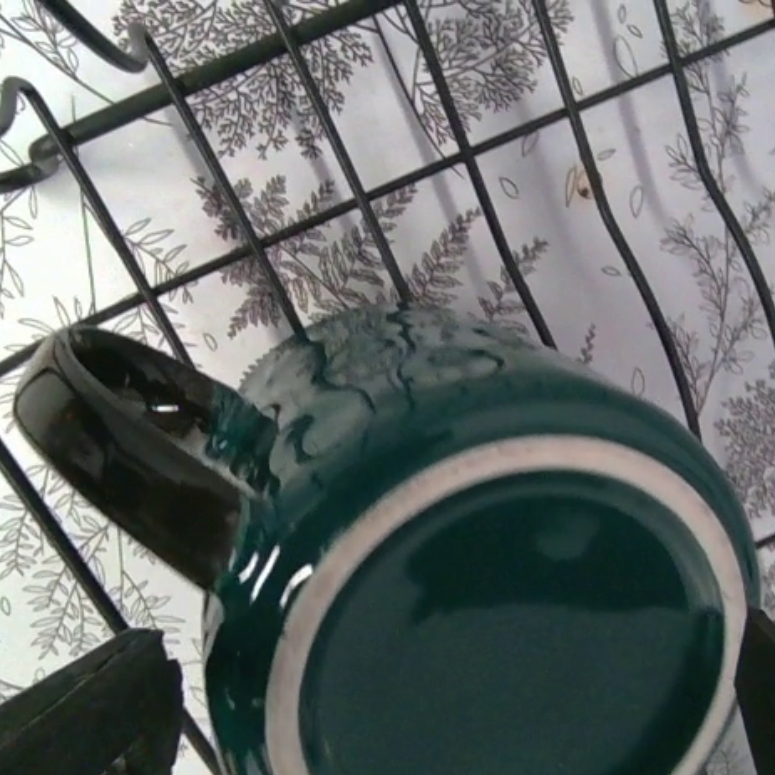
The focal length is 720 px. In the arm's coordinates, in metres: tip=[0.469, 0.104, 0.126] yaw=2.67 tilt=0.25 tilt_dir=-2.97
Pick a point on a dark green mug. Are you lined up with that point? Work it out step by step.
Dark green mug: pixel (454, 526)
Going straight down, the gripper lands at: (474, 664)
Error right in the image ≈ -0.002 m
Error up in the image ≈ 0.019 m
Image right, in the arm's axes = (cos(yaw), sin(yaw)) = (cos(2.67), sin(2.67)) = (-0.891, 0.454)
Image up, in the arm's axes = (-sin(yaw), cos(yaw)) = (-0.454, -0.891)
Move = error right * image right + error up * image up = -0.002 * (-0.891, 0.454) + 0.019 * (-0.454, -0.891) = (-0.007, -0.018) m
Target = tip + move = (0.469, 0.104) + (-0.007, -0.018) = (0.462, 0.086) m
Length of the move = sqrt((-0.007)^2 + (-0.018)^2) = 0.019 m
Lined up (within 0.02 m)? 0.019 < 0.02, so yes
